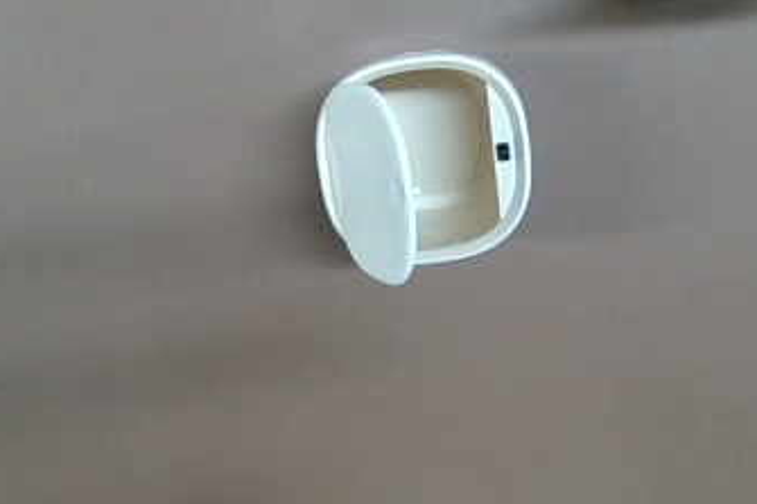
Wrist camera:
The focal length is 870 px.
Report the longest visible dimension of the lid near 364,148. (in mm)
That's around 124mm.
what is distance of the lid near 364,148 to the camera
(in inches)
It's 21.2in away.
